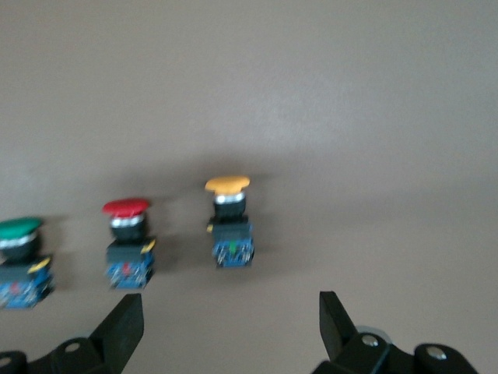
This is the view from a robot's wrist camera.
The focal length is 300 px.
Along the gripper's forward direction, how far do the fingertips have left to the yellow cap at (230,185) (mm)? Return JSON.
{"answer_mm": 107}
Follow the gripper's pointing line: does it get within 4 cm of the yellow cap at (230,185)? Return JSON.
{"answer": false}
